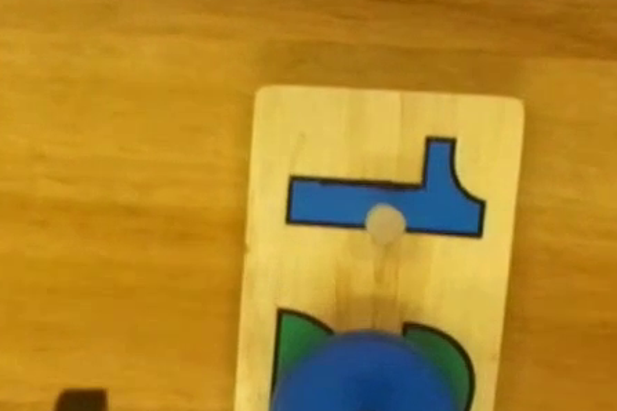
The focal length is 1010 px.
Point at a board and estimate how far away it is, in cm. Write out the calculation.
Position in the image: (383, 163)
Edge pixels: (237, 364), (494, 383)
Apparent size = √((494 - 237)² + (383 - 364)²) = 258 px
Real size ≈ 5.4 cm
Depth = focal length · real size / apparent size = 1010 · 5.4 / 258 = 21.1 cm
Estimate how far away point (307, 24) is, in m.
0.207
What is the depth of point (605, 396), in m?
0.215
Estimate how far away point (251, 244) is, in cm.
21.5
